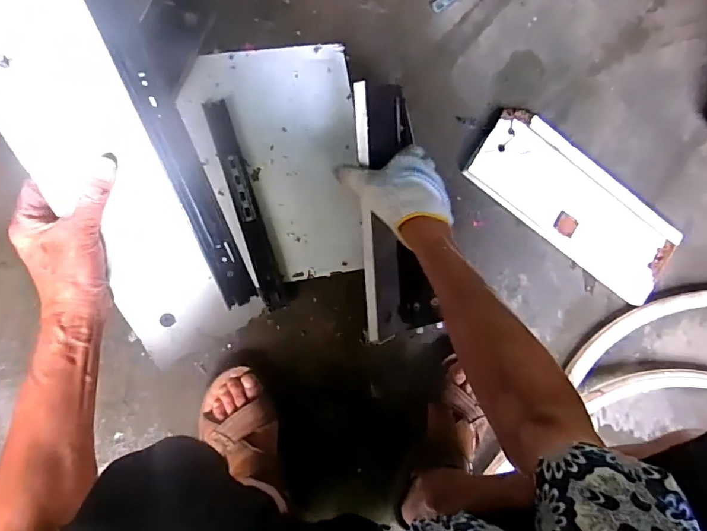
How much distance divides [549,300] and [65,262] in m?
0.711

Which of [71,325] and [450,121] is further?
[450,121]

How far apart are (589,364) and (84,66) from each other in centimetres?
81.4

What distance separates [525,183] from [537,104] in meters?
0.149

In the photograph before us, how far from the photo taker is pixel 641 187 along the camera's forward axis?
0.836 meters

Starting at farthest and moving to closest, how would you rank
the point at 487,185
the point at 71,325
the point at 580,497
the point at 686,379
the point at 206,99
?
the point at 686,379, the point at 487,185, the point at 206,99, the point at 71,325, the point at 580,497

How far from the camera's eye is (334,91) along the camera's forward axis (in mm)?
726

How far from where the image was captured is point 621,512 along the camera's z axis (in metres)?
0.292

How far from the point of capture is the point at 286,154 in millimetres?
706

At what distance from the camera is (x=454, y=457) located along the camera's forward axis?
0.677 m

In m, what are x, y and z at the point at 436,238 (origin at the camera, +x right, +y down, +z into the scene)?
(0.089, -0.029, 0.495)

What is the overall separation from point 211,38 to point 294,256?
350mm

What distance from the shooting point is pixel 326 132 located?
0.720 meters

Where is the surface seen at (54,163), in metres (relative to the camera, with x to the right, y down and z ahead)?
(-0.258, -0.088, 0.387)

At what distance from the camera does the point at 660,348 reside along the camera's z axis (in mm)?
846

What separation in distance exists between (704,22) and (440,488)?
3.178 feet

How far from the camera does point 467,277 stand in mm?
465

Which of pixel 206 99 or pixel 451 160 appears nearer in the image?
pixel 206 99

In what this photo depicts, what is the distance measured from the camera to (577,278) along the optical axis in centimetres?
80.4

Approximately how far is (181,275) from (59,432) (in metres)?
0.169

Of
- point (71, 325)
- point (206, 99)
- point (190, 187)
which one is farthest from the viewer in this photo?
point (206, 99)

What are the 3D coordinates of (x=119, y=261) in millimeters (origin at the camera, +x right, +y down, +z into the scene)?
(-224, -4, 431)

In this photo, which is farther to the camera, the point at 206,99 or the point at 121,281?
the point at 206,99
